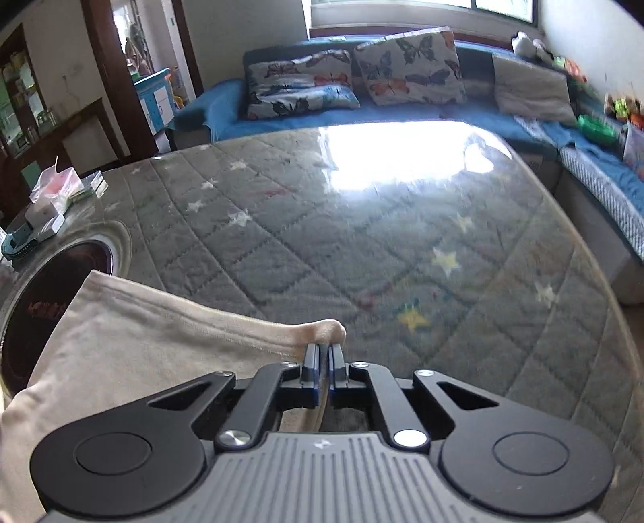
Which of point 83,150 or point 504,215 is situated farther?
point 83,150

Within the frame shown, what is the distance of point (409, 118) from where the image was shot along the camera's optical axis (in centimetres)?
123.2

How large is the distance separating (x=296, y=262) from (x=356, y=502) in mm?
207

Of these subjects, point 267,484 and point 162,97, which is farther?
point 162,97

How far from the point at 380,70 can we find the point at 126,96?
2.022 meters

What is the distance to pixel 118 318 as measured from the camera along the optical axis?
8.47 inches

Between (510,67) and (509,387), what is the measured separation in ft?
6.683

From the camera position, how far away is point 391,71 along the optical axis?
53.45 inches

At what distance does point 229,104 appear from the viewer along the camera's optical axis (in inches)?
51.84

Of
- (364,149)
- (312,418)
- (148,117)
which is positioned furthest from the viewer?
(148,117)

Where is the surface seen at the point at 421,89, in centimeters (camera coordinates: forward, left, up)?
(136.3, -55.6, 106.6)

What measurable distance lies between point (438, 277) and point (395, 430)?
170 millimetres

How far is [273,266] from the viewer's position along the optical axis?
0.236 metres

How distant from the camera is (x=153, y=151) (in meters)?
2.223

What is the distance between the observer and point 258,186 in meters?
0.322

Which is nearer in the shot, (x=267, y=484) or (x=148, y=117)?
(x=267, y=484)

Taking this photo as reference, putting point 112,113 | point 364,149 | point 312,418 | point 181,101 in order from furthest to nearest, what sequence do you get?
point 181,101 > point 112,113 > point 364,149 > point 312,418

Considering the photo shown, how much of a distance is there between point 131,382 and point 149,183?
0.331 meters

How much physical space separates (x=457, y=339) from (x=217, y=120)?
1.410 meters

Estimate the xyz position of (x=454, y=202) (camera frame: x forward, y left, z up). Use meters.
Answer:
(0.265, -0.129, 0.075)

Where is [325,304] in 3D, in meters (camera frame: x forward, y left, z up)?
(0.207, -0.002, -0.018)

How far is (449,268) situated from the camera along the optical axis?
21.4 cm

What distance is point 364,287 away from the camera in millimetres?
213
